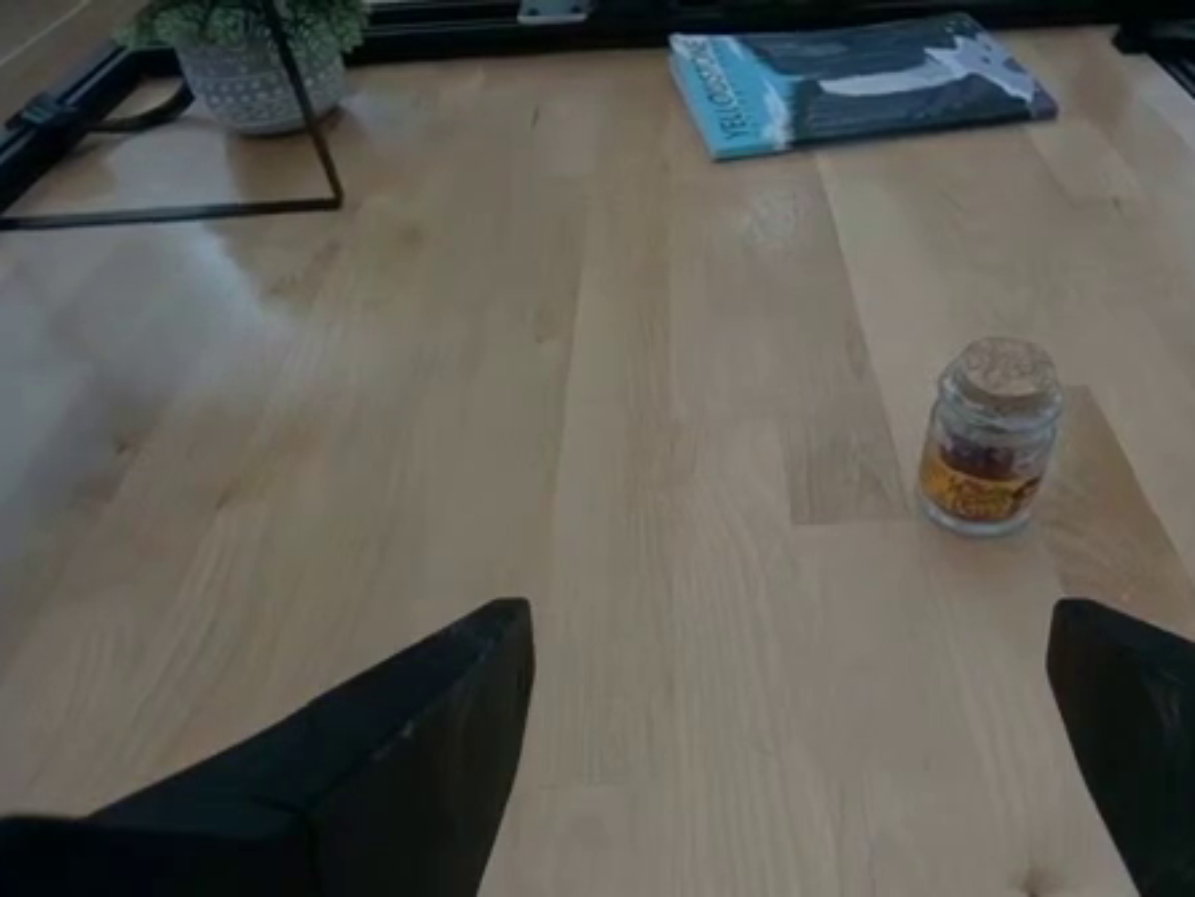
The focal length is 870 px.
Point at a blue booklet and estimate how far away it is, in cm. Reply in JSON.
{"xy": [783, 92], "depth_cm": 54.0}
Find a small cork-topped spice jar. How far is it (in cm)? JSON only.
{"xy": [998, 389], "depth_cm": 26.4}
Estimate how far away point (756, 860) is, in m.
0.22
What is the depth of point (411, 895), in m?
0.08
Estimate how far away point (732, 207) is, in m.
0.46
